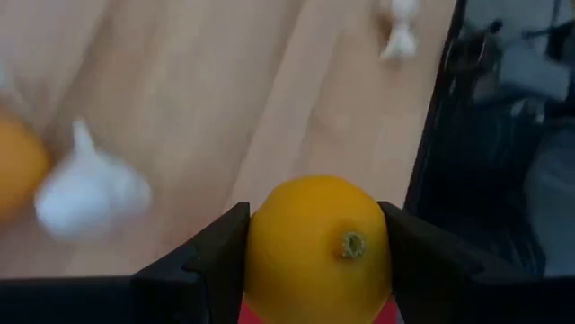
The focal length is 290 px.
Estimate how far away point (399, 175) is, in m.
0.338
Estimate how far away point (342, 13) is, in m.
0.298
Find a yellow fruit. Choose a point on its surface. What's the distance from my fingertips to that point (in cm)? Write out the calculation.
Where the fingertips would meet: pixel (316, 215), depth ≈ 11.0 cm
Yellow fruit: pixel (318, 259), depth ≈ 7.8 cm
Ahead = object depth − fingertip depth = 7.8 − 11.0 = -3.2 cm
Right of the fingertips ≈ -0.2 cm
Down from the fingertips ≈ 0.6 cm
Straight-line distance = √(ahead² + right² + down²) = √((-3.2)² + (-0.2)² + 0.6²) = 3.3 cm
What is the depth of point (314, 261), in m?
0.078
